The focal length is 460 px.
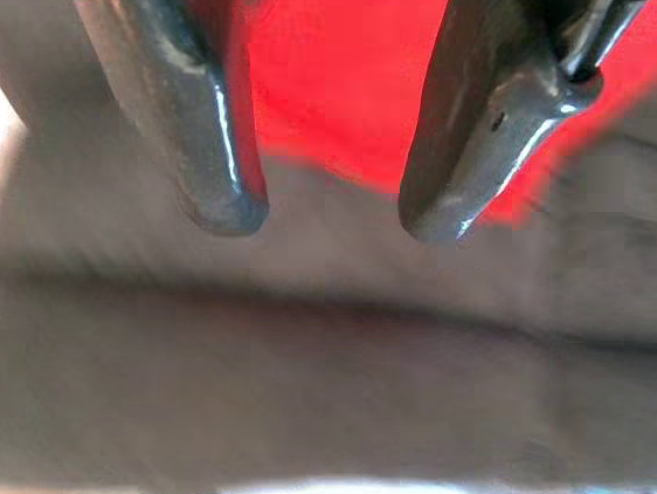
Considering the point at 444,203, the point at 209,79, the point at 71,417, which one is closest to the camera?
the point at 209,79

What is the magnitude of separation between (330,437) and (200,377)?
0.155 m

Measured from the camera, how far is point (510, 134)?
0.062 metres

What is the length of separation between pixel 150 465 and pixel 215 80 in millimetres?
477

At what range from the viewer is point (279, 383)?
0.474m

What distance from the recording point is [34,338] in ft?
1.372

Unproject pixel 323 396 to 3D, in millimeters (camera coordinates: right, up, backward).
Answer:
(-6, -158, -489)

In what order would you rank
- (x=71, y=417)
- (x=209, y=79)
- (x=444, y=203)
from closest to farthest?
1. (x=209, y=79)
2. (x=444, y=203)
3. (x=71, y=417)

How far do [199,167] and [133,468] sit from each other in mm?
466

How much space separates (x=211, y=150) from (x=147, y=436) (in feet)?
1.450

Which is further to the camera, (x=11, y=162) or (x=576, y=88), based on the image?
(x=11, y=162)

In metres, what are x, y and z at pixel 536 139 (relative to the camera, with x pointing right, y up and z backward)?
(0.028, 0.014, -0.062)

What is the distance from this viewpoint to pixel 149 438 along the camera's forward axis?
43.3 cm

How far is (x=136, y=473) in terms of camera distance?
444 mm

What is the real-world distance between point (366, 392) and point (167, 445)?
0.687 ft

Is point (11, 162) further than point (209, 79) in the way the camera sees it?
Yes

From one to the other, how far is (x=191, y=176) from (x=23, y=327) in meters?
0.444

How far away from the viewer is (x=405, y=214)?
0.326ft

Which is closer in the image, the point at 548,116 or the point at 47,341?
the point at 548,116

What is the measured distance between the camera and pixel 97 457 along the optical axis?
0.427 meters

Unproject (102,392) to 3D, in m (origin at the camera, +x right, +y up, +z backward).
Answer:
(-0.208, -0.134, -0.421)

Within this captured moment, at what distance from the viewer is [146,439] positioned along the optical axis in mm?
433

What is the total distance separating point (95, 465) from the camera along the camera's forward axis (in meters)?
0.430
